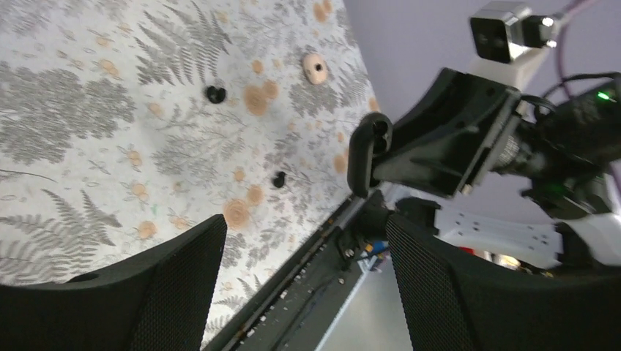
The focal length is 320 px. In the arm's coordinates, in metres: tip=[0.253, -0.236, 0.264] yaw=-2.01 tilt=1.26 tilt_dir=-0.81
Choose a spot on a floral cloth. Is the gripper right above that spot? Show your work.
Floral cloth: at (132, 159)
Where the gripper would land: (119, 232)
Gap right in the picture ~ 0.004 m
Gap up in the picture ~ 0.077 m
Picture right, in the arm's axes = (cos(yaw), sin(yaw)) = (cos(-2.01), sin(-2.01)) = (-0.425, -0.905)
Picture up, in the arm's axes = (-sin(yaw), cos(yaw)) = (0.905, -0.425)
Move = gap right * picture right + gap up * picture up = 0.004 * (-0.425, -0.905) + 0.077 * (0.905, -0.425) = (0.068, -0.036) m
New position = tip + move = (0.253, -0.236) + (0.068, -0.036) = (0.321, -0.272) m
Length of the move = sqrt(0.068**2 + (-0.036)**2) = 0.077 m
Lined up (within 0.02 m)? 0.077 >= 0.02, so no
